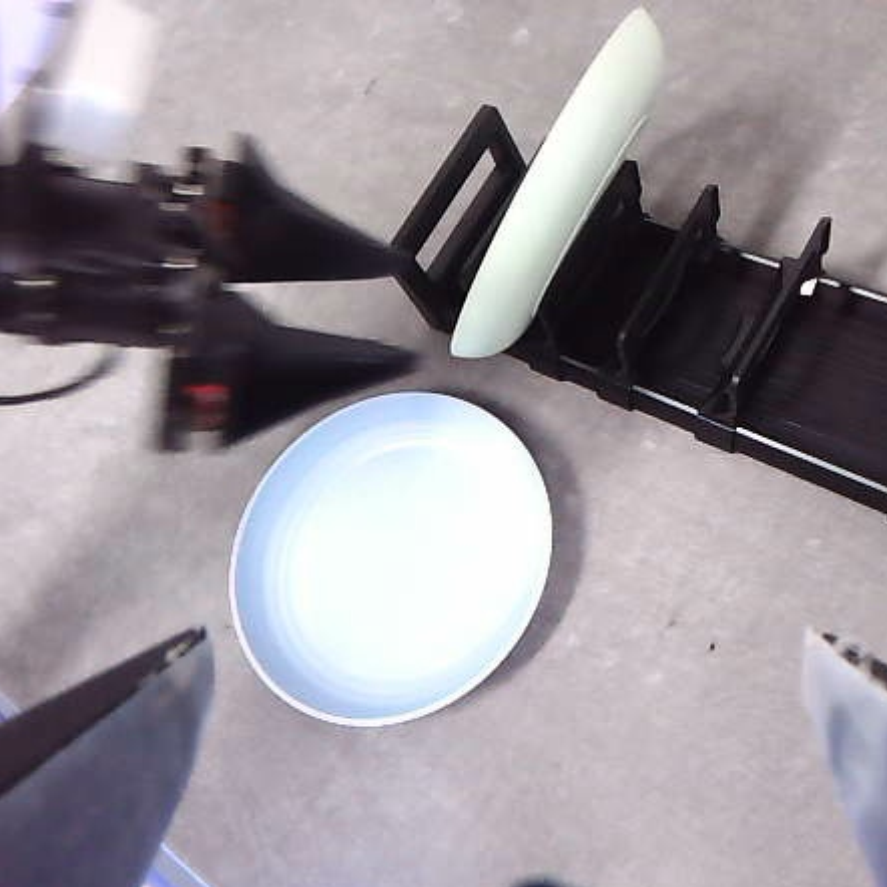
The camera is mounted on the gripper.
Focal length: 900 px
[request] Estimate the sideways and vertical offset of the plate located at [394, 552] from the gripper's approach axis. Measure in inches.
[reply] left 3.1 inches / down 6.6 inches
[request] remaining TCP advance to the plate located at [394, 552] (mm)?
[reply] approx. 378 millimeters
